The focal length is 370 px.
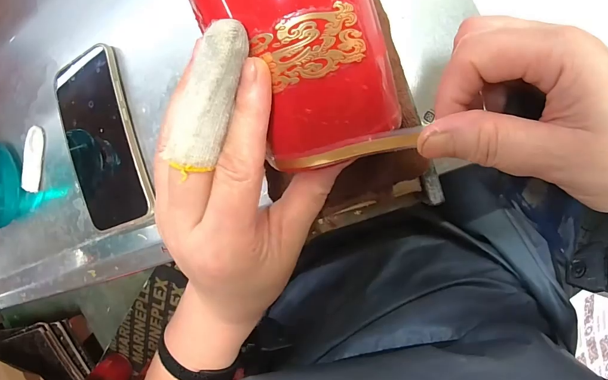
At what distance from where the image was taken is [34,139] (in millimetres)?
296

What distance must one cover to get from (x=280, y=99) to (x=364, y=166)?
84mm

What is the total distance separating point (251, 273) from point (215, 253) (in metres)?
0.022

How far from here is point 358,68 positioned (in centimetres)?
14.8

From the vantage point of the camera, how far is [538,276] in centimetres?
29.1

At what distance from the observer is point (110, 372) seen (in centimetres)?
70.5

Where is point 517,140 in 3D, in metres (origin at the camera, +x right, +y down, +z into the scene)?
(0.079, -0.019, 0.120)

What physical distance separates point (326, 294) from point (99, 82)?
0.274 metres

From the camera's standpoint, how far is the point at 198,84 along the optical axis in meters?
0.134

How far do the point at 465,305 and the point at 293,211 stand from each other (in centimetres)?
18.2

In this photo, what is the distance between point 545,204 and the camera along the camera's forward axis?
0.135 m

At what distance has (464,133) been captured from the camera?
0.130 metres

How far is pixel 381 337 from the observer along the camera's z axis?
0.279m

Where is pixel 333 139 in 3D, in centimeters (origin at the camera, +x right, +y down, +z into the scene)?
(1.3, -2.2, 15.8)

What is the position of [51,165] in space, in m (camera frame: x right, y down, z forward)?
(-0.250, -0.024, 0.302)

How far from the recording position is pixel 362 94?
15.3 centimetres
